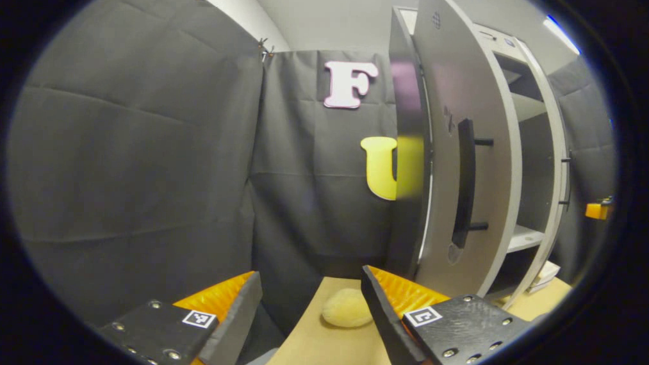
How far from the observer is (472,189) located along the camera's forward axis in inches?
6.39

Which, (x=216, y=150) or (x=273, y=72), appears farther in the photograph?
(x=273, y=72)

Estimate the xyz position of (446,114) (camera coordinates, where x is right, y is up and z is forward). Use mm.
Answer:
(219, 130, 299)

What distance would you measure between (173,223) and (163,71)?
0.590 meters

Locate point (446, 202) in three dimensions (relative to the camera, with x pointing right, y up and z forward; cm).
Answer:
(21.0, -4.1, 30.6)

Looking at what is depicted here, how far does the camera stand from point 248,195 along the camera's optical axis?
35.71 inches

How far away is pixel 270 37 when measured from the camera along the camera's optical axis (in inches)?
72.12

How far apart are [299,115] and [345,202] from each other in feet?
1.723

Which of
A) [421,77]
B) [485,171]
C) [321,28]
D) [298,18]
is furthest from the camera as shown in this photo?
[321,28]

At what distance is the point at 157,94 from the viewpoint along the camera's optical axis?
428 millimetres

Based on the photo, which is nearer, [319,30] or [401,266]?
[401,266]

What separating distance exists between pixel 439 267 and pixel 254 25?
2.517 metres

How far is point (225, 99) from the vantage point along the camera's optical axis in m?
0.763

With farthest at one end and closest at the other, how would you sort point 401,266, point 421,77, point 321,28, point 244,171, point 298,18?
point 321,28, point 298,18, point 244,171, point 401,266, point 421,77

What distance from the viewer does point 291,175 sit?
93.2 cm

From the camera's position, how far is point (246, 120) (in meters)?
0.903

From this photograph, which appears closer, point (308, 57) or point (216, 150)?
point (216, 150)

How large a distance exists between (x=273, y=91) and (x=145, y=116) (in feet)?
2.375

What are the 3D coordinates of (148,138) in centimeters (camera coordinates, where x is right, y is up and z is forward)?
(-52.6, 14.1, 43.5)

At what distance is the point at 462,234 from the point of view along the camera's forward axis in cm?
17.1

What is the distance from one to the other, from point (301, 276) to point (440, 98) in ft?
3.355

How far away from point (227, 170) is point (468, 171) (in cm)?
84.7

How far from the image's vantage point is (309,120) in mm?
957
